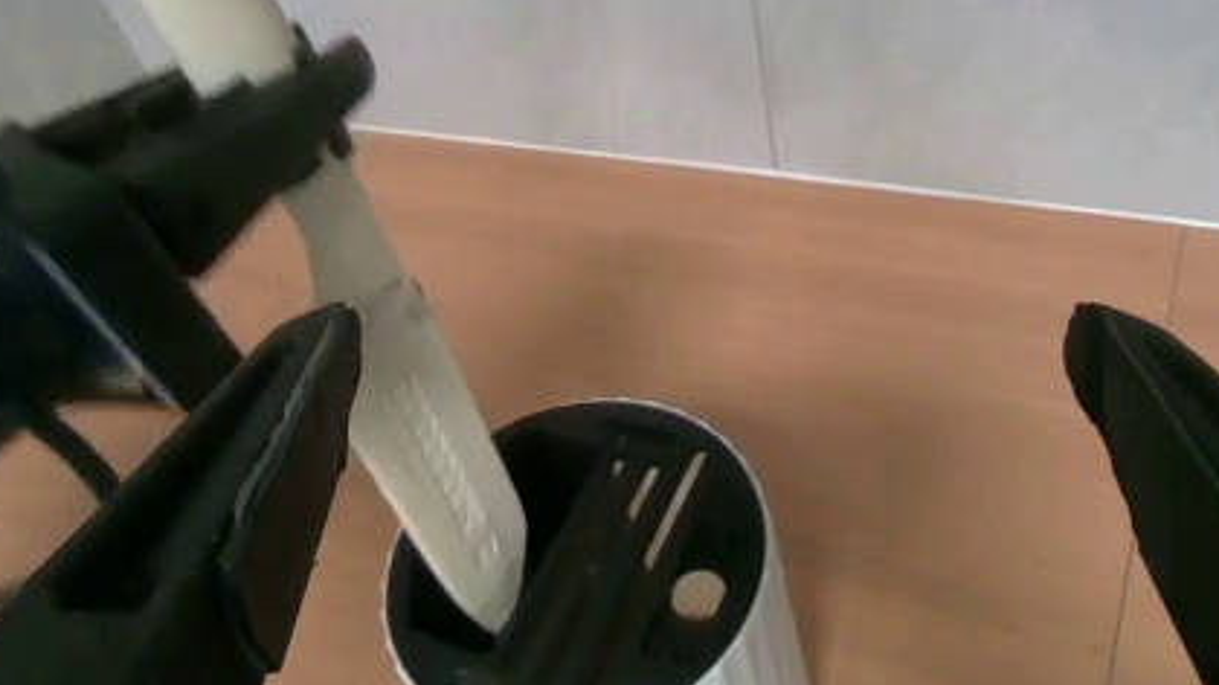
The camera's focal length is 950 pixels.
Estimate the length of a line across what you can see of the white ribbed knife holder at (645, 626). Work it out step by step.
Actual size ≈ 14.9 cm
Edge pixels: (387, 626), (793, 626)
Size in pixels = 793 - 387 = 406 px
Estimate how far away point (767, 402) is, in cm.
65.0
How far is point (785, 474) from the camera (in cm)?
60.2
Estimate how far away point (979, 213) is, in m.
0.741
